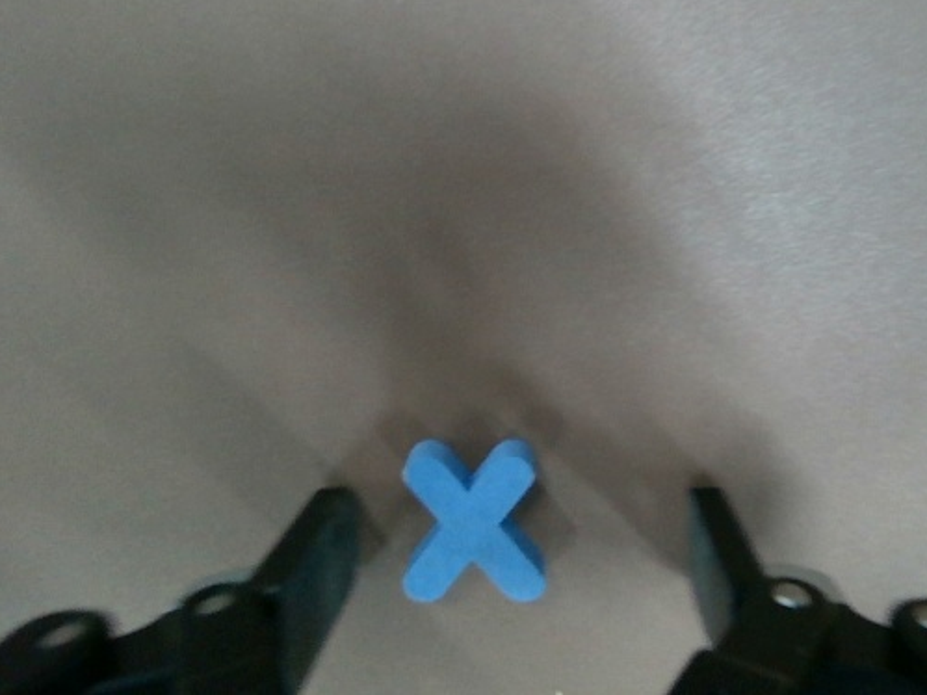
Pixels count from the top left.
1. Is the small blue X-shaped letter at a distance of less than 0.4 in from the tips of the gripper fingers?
No
